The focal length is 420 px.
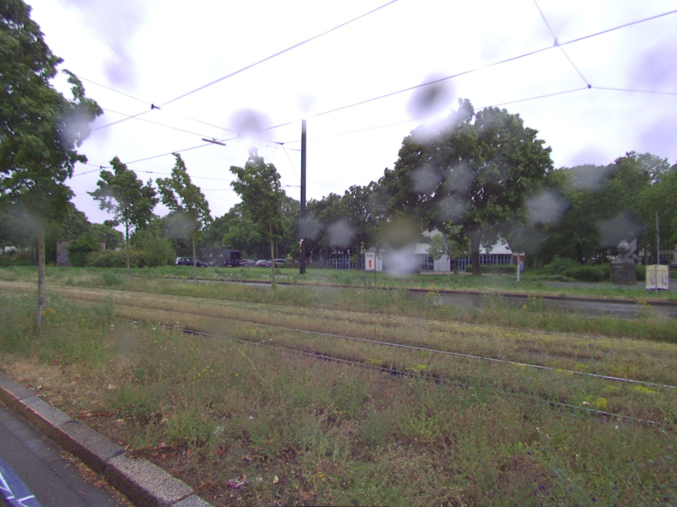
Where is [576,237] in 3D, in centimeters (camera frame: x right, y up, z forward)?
(2609, 172, 4720)

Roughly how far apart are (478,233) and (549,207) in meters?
5.70

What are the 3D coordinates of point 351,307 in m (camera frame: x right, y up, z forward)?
(0.38, -1.54, 12.35)

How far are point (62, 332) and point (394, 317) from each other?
6.95m

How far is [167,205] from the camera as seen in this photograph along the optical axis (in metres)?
21.1

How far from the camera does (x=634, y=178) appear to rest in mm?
65116

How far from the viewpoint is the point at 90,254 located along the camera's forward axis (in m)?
46.2

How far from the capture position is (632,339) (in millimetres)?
7486

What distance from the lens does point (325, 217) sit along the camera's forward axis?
4581 cm

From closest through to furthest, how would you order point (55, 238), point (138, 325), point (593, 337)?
point (593, 337) → point (138, 325) → point (55, 238)

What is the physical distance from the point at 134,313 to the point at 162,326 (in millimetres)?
2240

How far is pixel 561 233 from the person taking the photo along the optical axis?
49.2 meters

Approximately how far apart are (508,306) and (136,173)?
2194 centimetres

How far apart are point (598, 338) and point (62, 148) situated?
1014cm

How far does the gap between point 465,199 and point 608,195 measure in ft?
90.1

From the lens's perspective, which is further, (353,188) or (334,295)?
(353,188)

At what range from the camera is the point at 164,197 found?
68.2ft

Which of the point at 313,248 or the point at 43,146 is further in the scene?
the point at 313,248

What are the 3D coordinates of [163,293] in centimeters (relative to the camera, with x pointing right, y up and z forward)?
(-756, -168, 1795)

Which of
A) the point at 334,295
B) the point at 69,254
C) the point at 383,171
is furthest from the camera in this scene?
the point at 69,254

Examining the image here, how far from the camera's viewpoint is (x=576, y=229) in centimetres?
5072

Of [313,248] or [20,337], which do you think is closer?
[20,337]

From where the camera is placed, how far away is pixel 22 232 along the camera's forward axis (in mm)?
51779
